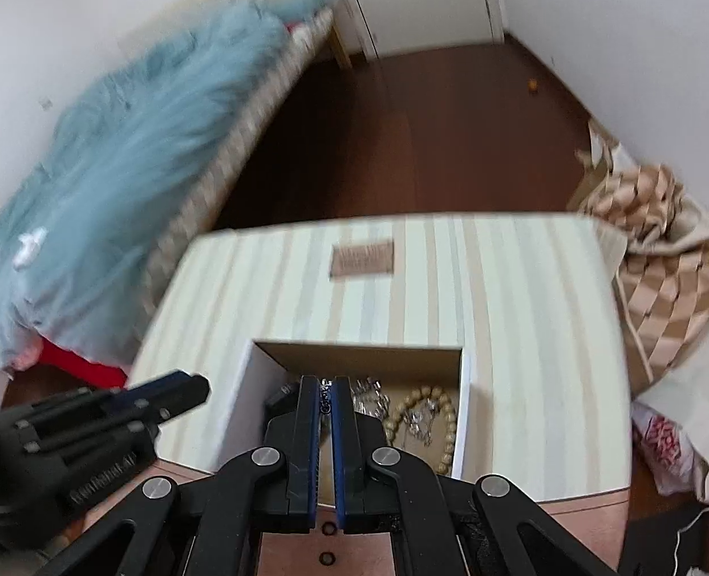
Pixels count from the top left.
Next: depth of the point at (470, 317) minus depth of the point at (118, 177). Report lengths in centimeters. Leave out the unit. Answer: -16.5
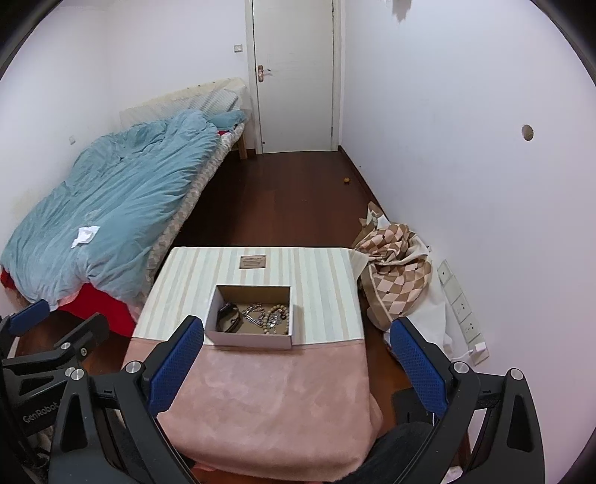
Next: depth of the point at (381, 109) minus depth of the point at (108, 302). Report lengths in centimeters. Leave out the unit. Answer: 62.7
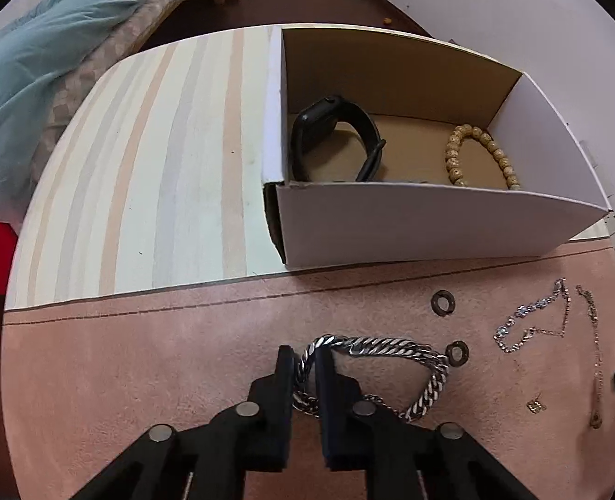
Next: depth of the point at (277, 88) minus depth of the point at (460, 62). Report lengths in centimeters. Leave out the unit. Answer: -4.3
